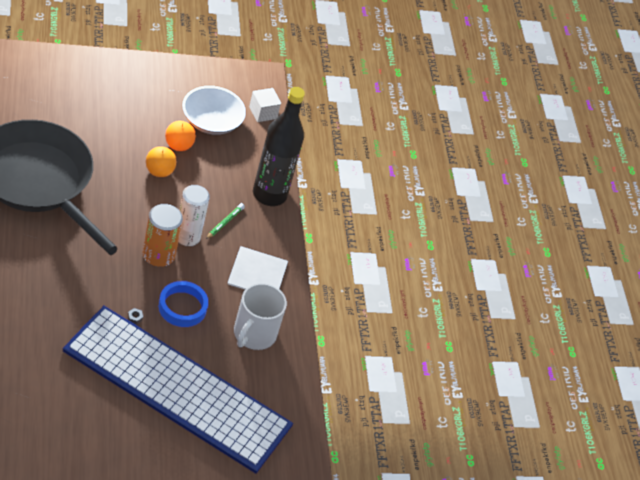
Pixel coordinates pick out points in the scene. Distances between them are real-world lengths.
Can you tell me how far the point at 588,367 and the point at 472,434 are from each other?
45.0cm

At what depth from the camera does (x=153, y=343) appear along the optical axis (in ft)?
8.905

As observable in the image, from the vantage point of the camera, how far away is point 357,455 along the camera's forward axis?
3.694 m

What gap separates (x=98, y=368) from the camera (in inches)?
104.58

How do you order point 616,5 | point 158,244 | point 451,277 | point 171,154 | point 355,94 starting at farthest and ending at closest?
point 616,5 → point 355,94 → point 451,277 → point 171,154 → point 158,244

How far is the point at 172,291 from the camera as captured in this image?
2.814m

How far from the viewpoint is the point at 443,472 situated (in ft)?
12.186

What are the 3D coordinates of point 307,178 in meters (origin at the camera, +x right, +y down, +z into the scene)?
(-0.037, -0.184, 4.289)

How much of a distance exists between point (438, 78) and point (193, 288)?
2089 millimetres

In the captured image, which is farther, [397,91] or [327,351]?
[397,91]

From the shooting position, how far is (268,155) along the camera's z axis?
2923 millimetres

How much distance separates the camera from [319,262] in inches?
160.90

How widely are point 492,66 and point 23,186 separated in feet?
7.455

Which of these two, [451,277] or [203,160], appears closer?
[203,160]

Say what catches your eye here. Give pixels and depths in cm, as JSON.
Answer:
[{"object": "mug", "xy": [259, 316], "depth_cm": 282.4}, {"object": "block", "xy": [265, 105], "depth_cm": 314.6}]

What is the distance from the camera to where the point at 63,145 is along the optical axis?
299.3cm

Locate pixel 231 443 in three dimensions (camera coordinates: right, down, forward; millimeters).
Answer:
(-161, 371, 2607)

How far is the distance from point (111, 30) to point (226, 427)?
7.237ft
